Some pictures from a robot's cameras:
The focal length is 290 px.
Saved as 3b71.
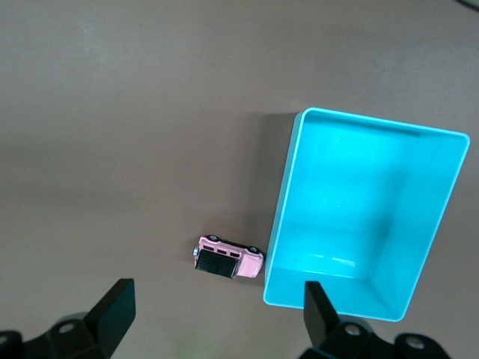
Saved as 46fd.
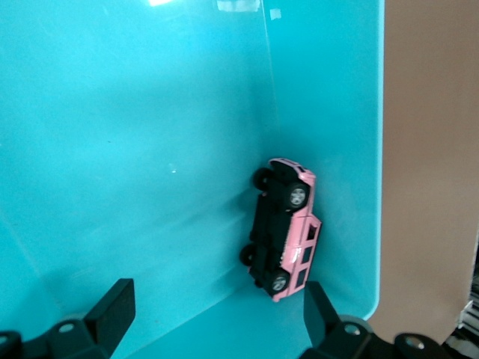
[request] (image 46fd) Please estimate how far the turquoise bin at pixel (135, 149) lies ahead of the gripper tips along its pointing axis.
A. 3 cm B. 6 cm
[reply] B
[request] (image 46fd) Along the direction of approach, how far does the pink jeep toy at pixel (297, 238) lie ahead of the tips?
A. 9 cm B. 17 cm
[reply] A
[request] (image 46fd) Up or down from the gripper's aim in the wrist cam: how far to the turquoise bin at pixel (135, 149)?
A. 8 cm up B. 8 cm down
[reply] A
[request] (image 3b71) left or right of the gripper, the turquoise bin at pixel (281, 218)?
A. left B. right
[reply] B
